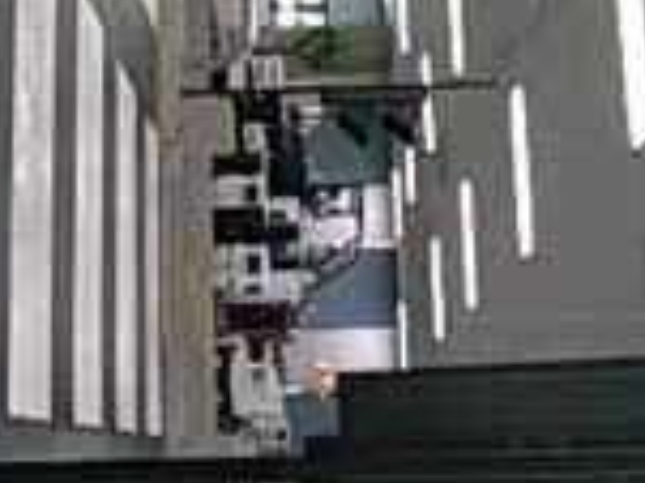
[request] Okay, how far behind the surface at (x=484, y=374) does the surface at (x=356, y=173) sit (feet)? Leave out the unit.
[reply] 24.6
[request] How far do you reckon the surface at (x=83, y=433) is from the surface at (x=356, y=173) (feet)? Leave out the unit.
[reply] 17.7
[request] If you measured from the camera, would the surface at (x=160, y=6) or the surface at (x=126, y=335) be closer?
[reply] surface at (x=126, y=335)
[request] Could you estimate how far the surface at (x=245, y=190) is from the camera (feet)? Leave out the unit.
[reply] 29.2
[request] Taking 2.4 feet as the threshold, is the surface at (x=527, y=374) beyond it from the camera?
[reply] yep
[request] How much distance separates the camera from the surface at (x=83, y=433) (feet)? Leave out the unit.
[reply] 14.3
